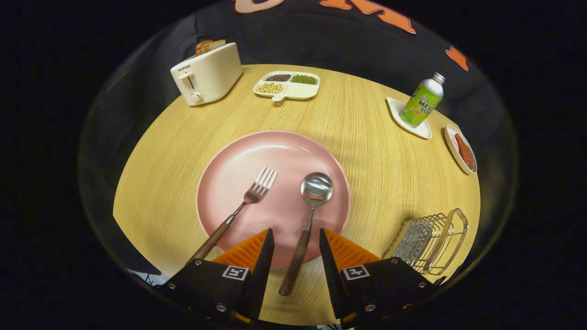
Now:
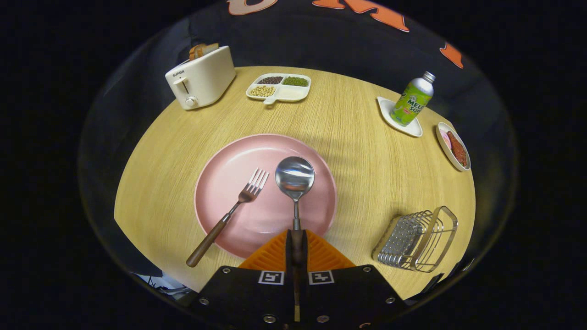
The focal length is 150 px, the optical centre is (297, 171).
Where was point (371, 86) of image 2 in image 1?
[379, 87]
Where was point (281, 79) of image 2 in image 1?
[289, 76]
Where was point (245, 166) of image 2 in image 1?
[252, 164]
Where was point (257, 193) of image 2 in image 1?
[265, 193]
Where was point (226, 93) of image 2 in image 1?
[233, 90]
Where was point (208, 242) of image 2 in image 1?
[210, 245]
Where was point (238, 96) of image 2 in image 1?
[245, 93]
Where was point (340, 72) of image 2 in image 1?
[348, 72]
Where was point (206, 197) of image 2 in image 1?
[209, 195]
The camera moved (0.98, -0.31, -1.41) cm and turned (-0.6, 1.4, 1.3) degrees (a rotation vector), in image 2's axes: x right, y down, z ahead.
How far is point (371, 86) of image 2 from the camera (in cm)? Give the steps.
Same point in image 1: (379, 87)
Lens distortion: too large to triangulate
Estimated depth: about 40.6 cm
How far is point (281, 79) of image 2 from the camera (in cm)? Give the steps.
Same point in image 1: (289, 76)
Lens distortion: too large to triangulate
Estimated depth: about 36.1 cm
